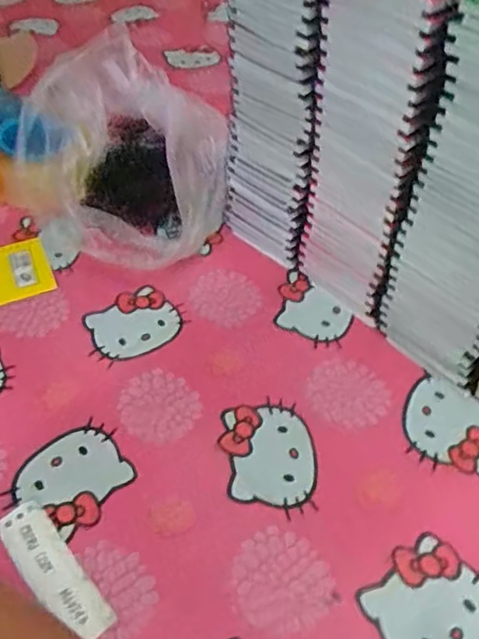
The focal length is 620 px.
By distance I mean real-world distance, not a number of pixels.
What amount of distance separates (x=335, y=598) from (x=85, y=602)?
0.524 ft

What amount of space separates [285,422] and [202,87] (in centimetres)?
57.6

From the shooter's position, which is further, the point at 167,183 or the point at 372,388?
the point at 167,183

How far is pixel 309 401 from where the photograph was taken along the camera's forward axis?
504 mm

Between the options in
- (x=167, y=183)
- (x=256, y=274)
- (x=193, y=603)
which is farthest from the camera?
(x=167, y=183)

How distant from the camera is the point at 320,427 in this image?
19.24 inches

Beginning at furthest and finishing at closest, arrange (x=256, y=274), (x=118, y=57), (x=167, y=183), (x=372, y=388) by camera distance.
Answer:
(x=118, y=57)
(x=167, y=183)
(x=256, y=274)
(x=372, y=388)

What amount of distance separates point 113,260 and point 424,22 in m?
0.339

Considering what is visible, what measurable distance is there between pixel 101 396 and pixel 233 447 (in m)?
0.117

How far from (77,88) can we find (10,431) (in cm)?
41.0

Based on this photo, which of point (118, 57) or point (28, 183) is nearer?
point (28, 183)

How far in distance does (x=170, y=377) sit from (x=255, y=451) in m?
0.099

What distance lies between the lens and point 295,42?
1.479 feet

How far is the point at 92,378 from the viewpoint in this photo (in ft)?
1.708

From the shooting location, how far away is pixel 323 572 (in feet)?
1.374

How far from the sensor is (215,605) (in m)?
0.405

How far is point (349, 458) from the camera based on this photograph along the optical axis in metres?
0.473

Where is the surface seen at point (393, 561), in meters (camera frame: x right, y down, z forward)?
(0.103, 0.161, 0.422)

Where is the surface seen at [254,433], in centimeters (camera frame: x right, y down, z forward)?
(1.2, 8.8, 48.6)

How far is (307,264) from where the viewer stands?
1.914 feet

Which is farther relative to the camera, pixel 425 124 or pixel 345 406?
pixel 345 406

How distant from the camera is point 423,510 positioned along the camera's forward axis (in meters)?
0.445

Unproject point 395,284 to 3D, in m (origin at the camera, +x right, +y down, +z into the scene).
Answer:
(0.127, -0.029, 0.503)
